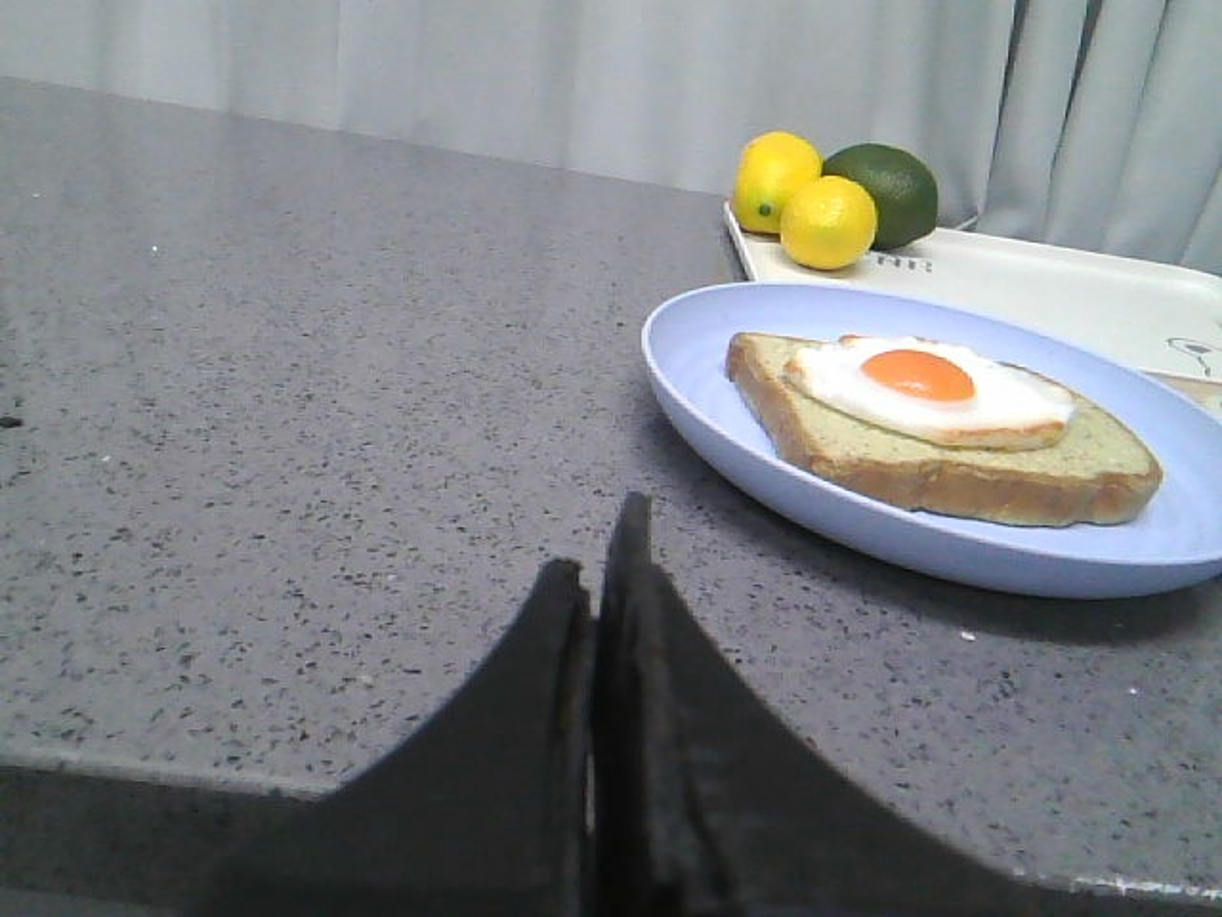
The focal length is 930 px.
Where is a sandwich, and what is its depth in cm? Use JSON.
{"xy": [936, 425], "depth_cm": 31.7}
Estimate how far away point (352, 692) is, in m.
0.21
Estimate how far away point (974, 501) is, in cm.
31.4
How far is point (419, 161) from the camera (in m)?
0.71
